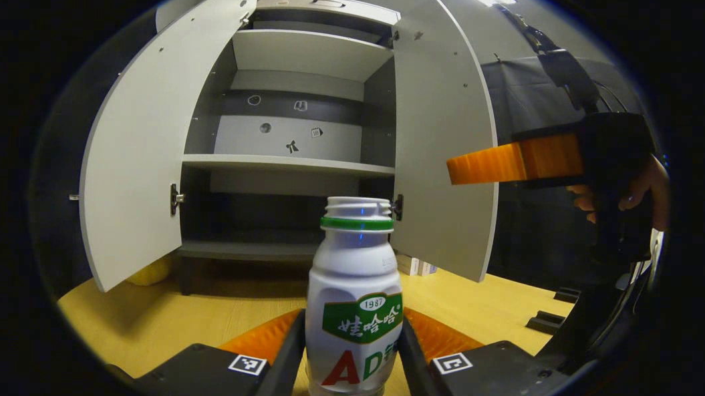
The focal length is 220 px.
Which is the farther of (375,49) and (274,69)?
(274,69)

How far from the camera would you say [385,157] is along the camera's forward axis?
55.1cm

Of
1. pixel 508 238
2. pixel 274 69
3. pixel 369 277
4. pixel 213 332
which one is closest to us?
pixel 369 277

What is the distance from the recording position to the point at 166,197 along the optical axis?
0.264 meters

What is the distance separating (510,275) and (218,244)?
47.61 inches

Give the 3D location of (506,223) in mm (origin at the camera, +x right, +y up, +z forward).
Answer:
(770, -130, 857)

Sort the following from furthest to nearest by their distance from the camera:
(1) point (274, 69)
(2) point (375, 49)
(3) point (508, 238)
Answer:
(3) point (508, 238) → (1) point (274, 69) → (2) point (375, 49)

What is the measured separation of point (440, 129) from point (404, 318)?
352 millimetres

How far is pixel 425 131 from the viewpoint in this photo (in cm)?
39.0

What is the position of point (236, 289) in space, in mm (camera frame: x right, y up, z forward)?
(-291, -255, 430)

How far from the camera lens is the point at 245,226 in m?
0.614

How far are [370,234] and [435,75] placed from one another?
0.427 metres

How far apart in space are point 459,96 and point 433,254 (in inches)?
12.78

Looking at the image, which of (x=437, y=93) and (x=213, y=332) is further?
(x=437, y=93)

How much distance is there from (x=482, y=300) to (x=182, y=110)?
0.807 metres

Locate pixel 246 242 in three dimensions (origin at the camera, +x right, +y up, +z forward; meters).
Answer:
(-0.244, -0.114, 0.438)

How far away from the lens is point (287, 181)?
0.643 metres

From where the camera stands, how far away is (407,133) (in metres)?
0.446

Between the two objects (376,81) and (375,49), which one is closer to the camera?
(375,49)

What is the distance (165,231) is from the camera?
26.0cm

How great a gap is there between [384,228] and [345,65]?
2.481 feet

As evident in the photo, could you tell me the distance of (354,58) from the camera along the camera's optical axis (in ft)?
1.866

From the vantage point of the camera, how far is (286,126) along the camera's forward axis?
65.1 centimetres
